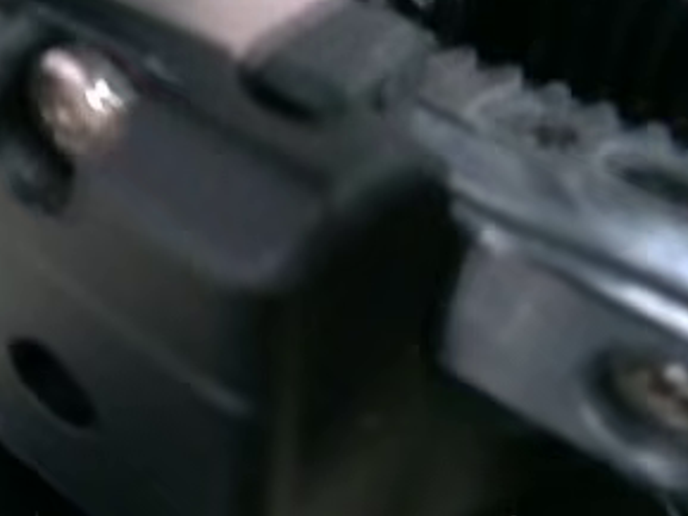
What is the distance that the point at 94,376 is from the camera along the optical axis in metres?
0.051

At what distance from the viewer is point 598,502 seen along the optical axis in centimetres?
7.6

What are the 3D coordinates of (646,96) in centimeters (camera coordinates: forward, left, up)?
(6.1, -1.8, 1.0)

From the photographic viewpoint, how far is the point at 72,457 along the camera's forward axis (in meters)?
0.056

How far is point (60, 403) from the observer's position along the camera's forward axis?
0.179ft

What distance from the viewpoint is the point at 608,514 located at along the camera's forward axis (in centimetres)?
7.5

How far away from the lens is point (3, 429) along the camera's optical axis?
5.9cm

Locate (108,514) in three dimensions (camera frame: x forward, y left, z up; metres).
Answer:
(0.057, 0.015, -0.016)

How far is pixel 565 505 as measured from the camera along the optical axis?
7.9cm

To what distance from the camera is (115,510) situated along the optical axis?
2.24 inches

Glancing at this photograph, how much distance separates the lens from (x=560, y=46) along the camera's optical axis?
61mm
